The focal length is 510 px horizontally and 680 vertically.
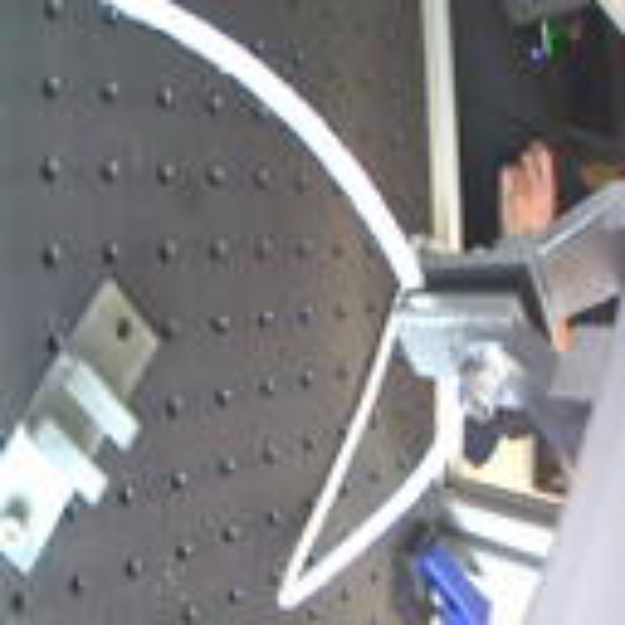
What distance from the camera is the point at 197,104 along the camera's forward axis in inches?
8.65

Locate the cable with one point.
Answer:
[368,183]

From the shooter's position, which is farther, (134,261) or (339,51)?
(339,51)

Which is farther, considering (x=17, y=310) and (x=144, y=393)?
(x=144, y=393)

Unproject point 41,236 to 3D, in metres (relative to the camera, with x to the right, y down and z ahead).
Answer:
(-0.101, -0.021, 0.177)

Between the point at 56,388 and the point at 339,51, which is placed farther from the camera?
the point at 339,51

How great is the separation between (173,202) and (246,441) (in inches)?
3.54

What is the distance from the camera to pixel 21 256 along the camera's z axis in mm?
172

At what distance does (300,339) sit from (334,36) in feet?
0.422

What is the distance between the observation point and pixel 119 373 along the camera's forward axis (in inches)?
7.70

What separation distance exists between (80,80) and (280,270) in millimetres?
115

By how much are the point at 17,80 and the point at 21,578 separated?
0.144m

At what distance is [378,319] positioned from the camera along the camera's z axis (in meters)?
0.296

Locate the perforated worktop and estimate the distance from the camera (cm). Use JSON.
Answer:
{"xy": [222, 295], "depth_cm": 22.9}

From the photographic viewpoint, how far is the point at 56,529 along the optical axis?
18.0 centimetres

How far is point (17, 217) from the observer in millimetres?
171

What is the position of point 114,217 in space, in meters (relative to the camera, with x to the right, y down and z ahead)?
(-0.078, -0.029, 0.197)

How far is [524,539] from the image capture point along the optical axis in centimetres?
29.8

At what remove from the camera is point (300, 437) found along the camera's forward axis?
0.851 ft

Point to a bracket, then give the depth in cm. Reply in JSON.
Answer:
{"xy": [75, 422], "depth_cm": 18.3}
